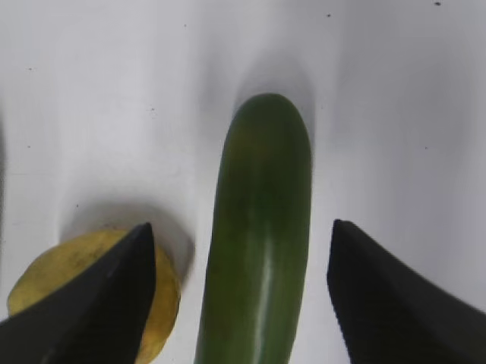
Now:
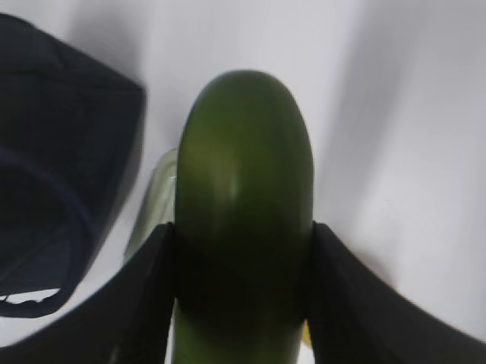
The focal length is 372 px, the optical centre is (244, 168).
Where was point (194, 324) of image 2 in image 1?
moved
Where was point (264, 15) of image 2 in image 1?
out of view
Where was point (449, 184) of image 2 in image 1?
[192, 56]
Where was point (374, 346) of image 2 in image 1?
on the gripper
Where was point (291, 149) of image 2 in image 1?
moved
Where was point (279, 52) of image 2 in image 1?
out of view
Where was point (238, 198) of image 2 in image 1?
moved
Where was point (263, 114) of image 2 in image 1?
moved
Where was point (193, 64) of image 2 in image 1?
out of view
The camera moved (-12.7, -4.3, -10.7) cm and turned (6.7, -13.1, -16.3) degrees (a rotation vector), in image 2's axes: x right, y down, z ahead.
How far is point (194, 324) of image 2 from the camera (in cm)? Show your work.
Match in image 1: it moved, so can't triangulate
Depth by eye ~ 10.3 cm
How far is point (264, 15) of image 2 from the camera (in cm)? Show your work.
Match in image 1: out of view, so can't triangulate
Depth by eye ~ 34.0 cm
